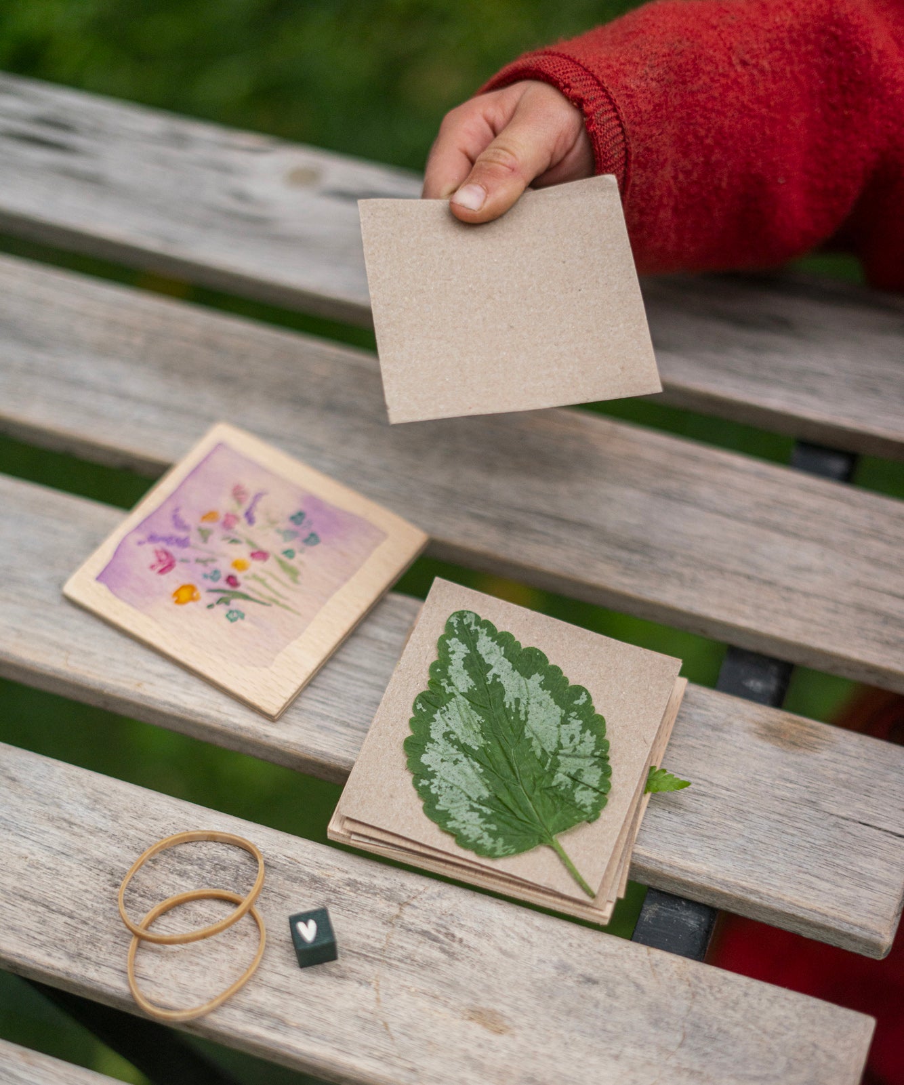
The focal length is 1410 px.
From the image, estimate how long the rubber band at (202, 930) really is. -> ~48 mm.
